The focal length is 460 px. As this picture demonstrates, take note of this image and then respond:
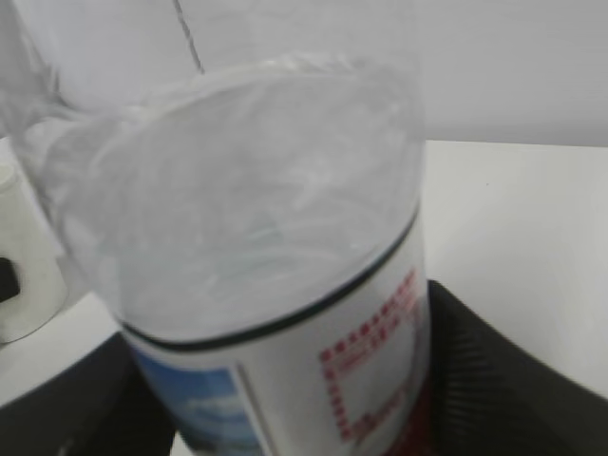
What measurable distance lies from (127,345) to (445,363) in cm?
6.2

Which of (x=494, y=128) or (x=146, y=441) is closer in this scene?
(x=146, y=441)

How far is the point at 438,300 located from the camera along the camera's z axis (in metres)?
0.104

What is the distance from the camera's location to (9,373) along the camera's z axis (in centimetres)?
26.7

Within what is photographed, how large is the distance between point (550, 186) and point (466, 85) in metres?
0.125

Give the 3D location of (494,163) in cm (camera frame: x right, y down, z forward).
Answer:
(13.0, -3.3, 32.4)

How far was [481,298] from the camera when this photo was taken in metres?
0.227

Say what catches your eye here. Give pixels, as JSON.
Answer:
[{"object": "bottle", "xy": [276, 275]}]

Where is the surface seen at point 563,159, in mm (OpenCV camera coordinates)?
(169, -34, 309)

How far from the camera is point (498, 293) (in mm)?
227

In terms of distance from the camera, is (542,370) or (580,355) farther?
(580,355)

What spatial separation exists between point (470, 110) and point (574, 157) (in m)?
0.099

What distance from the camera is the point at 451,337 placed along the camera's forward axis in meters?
0.091

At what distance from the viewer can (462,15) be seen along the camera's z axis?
34.5cm

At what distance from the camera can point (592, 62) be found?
0.317 m

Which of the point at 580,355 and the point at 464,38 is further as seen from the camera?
the point at 464,38

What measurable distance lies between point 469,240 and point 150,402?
8.39 inches

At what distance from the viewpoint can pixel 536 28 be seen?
323mm
